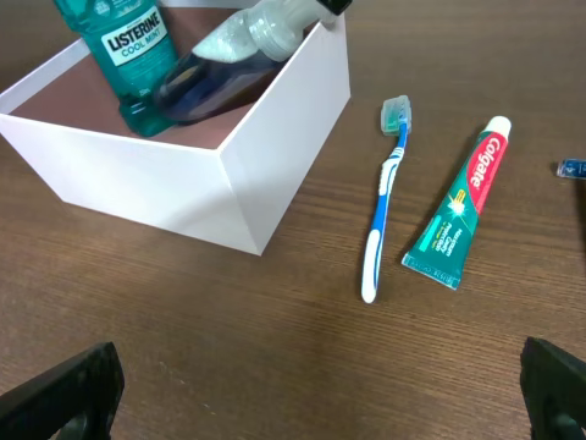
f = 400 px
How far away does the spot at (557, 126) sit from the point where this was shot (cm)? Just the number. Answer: 29.8
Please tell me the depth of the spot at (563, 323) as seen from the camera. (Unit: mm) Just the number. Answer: 203
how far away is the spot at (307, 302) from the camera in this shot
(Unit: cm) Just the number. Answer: 24.0
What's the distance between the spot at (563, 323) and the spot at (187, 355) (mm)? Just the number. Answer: 209
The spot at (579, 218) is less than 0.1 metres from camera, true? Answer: No.
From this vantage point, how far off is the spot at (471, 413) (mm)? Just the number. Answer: 185
